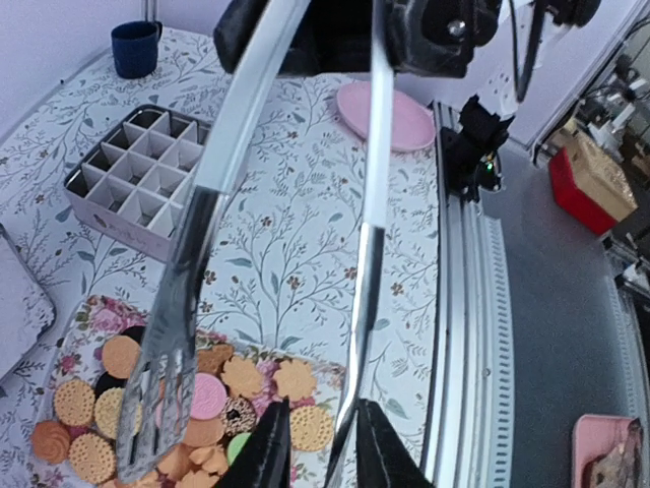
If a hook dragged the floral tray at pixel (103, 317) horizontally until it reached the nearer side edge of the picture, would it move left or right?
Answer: Left
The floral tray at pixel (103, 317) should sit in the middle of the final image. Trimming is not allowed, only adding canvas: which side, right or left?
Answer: Left
